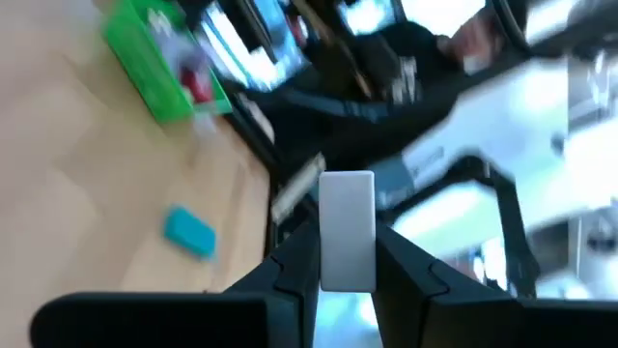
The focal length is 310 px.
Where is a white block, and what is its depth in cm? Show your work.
Location: (347, 230)
Edges: (346, 171), (348, 291)
Size in pixels = sqrt((348 - 346)^2 + (291 - 171)^2) = 120 px
Actual size ≈ 3.4 cm
Distance from the camera = focal length * actual size / size in pixels = 310 * 3.4 / 120 = 8.8 cm
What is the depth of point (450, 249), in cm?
267.3
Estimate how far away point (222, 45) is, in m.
0.702
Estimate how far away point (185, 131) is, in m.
0.436
